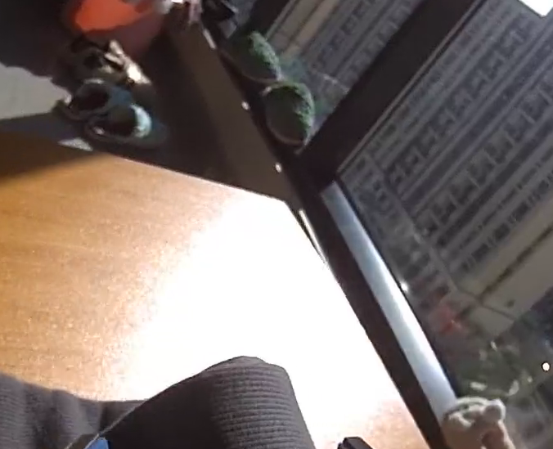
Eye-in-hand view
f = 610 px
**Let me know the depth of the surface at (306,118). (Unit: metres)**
1.536

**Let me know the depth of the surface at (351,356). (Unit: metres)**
0.361

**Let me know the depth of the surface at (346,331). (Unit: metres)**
0.380

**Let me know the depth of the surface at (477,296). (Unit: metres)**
1.184

